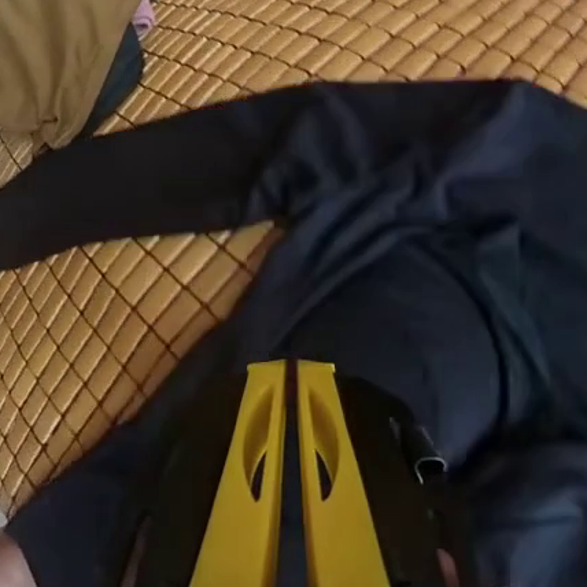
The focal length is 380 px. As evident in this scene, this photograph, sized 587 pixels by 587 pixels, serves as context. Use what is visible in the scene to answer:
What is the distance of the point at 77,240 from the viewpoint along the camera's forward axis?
313 millimetres

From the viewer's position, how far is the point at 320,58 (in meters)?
0.292

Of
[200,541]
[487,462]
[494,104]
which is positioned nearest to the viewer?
[200,541]

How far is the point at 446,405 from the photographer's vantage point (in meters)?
0.177

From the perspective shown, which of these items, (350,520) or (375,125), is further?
(375,125)

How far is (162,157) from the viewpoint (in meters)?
0.308

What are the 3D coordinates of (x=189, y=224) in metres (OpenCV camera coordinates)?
(-0.076, -0.052, 0.278)

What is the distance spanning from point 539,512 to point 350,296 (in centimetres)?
15.4

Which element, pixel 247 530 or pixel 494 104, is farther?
pixel 494 104

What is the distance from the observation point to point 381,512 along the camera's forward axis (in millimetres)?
64

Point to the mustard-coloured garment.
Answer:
[17,36]

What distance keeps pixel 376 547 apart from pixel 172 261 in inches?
9.92

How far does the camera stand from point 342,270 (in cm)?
21.6

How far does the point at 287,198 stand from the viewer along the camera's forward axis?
0.254 m

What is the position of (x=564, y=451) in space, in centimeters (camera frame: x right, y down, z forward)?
(14.1, 7.5, 15.7)

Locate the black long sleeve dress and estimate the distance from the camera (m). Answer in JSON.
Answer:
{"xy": [509, 310], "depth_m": 0.191}

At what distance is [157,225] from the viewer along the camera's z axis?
0.288m

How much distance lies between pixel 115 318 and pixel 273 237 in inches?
5.32

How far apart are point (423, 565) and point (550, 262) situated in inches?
7.79
